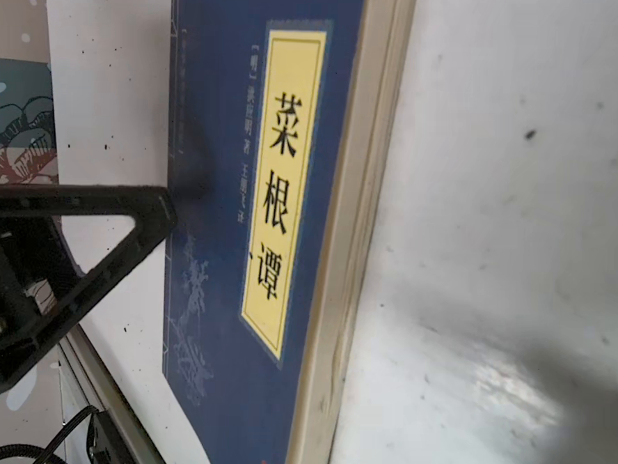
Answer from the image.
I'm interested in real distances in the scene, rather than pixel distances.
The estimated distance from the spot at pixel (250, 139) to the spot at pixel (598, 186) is 0.103 m.
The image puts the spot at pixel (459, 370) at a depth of 0.115 m.
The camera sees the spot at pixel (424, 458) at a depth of 0.126 m.
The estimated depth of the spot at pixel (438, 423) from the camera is 0.122 m.
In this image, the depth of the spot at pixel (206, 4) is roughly 0.177 m.
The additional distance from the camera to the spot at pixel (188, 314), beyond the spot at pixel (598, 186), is 0.127 m.
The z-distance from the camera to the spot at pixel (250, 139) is 0.158 m.
